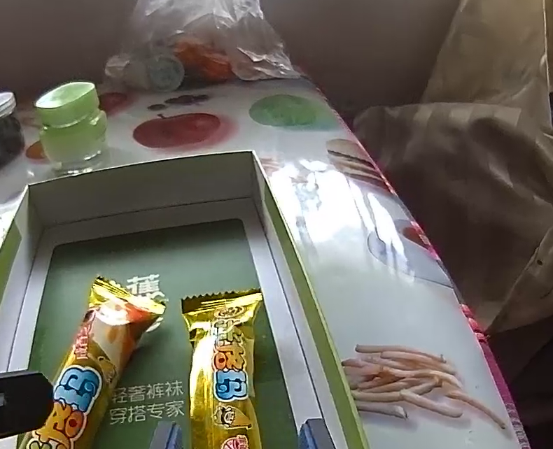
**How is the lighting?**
Light falls unevenly, with a bright glare on the shiny tabletop and a dim background.

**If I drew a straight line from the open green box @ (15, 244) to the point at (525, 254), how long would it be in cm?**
53 centimeters.

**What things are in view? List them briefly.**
Open box, two gold snack packets, green jar, dark jar, clear plastic bag, printed table covering, brownish fabric or cover, gripper tips

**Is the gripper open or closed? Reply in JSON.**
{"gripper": "open"}

